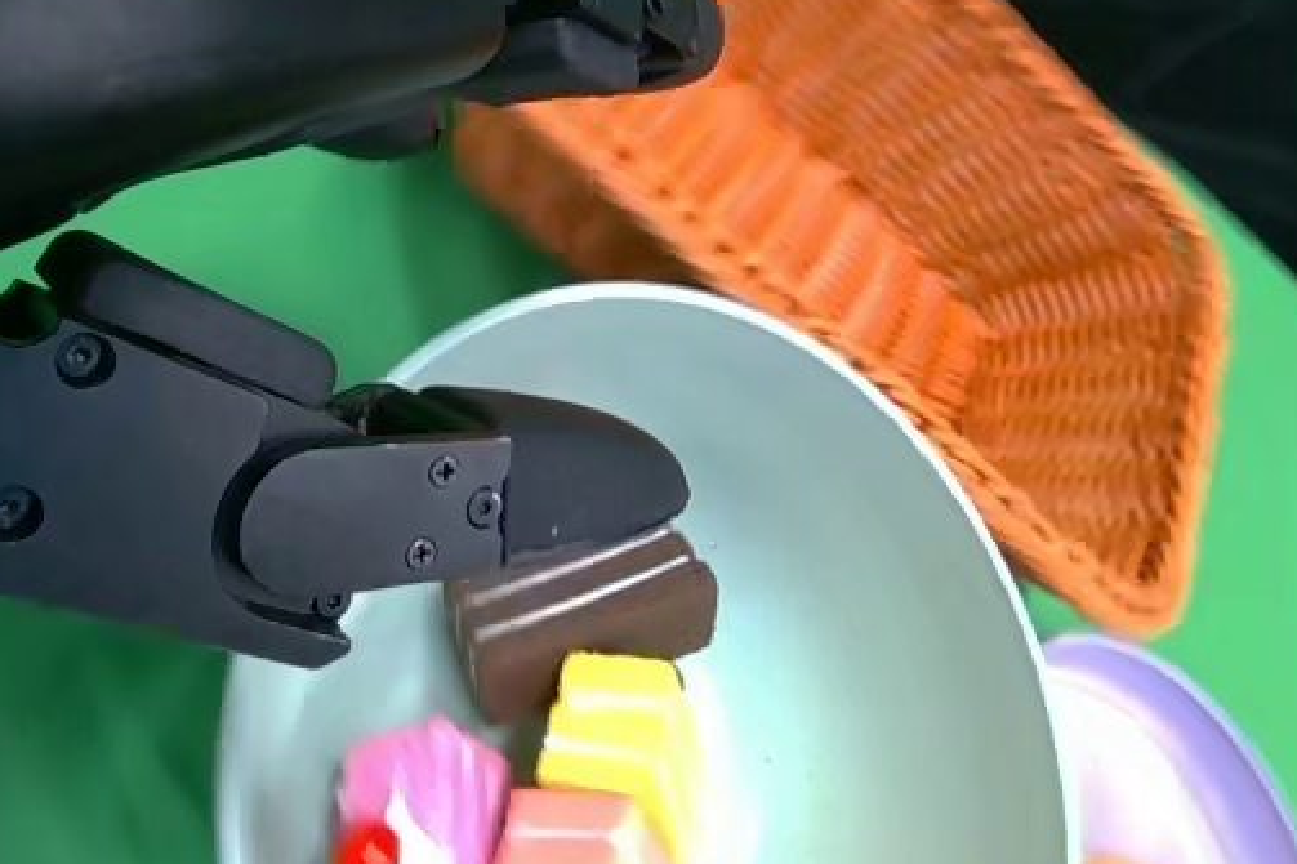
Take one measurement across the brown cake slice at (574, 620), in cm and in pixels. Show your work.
True size ≈ 6.9 cm
Endpoints: (459, 662), (709, 573)
Size in the image = √((709 - 459)² + (662 - 573)²) = 265 px
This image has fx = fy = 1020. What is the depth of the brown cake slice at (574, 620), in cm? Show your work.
Distance = focal length · true size / size in the image = 1020 · 6.9 / 265 = 26.6 cm
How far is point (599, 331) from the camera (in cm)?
23.7
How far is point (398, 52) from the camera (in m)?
0.088
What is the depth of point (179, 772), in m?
0.247
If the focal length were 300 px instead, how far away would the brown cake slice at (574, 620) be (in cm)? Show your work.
Distance = focal length · true size / size in the image = 300 · 6.9 / 265 = 7.8 cm
